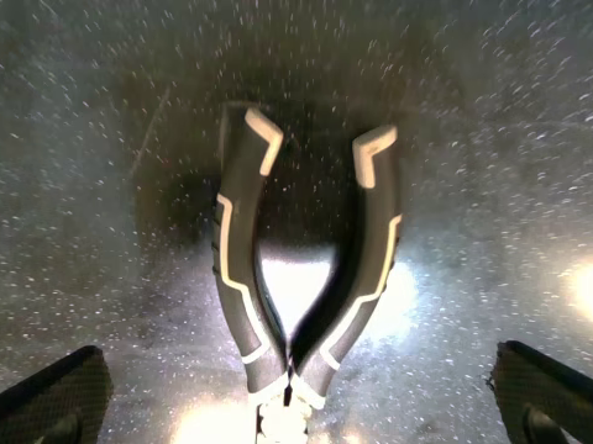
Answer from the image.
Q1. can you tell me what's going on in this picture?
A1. a pair of pliers with black and pale handles is lying on a dark, shiny speckled surface, with the handles spread open and the head end running off the bottom of the photo. bright light reflects off the surface, and two dark gripper fingers poke in at the lower left and right.

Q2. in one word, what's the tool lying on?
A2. countertop

Q3. Which is the more faraway one, pixel (551, 264) or pixel (208, 121)?
A3. Pixel (551, 264).

Q4. Guess how far pixel (108, 45) is from the lens. (Unit: mm) No need to be exact.
A4. Approx. 115 millimetres.

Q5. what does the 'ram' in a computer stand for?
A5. random access memory

Q6. closer one? pixel (88, 403) / the pliers seen at (370, 262)
A6. Pixel (88, 403).

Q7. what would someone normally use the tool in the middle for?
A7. it's for gripping, bending or pulling things like wire.

